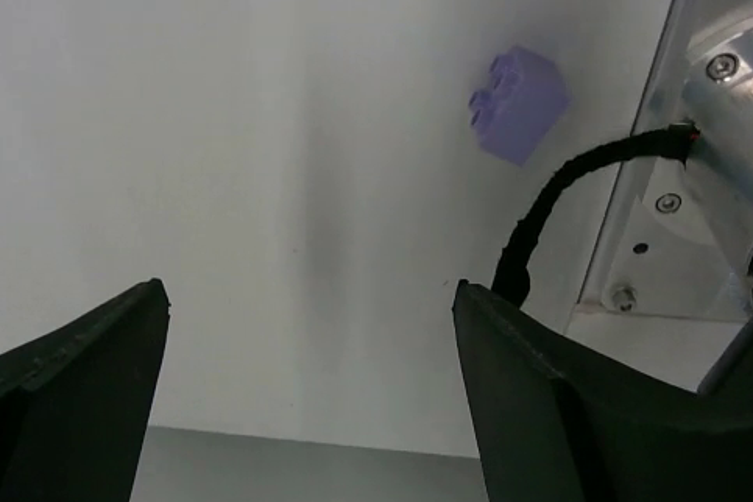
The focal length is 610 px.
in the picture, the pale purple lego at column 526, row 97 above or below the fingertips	Above
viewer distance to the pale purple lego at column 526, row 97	21.4 cm
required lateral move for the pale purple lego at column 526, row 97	Right
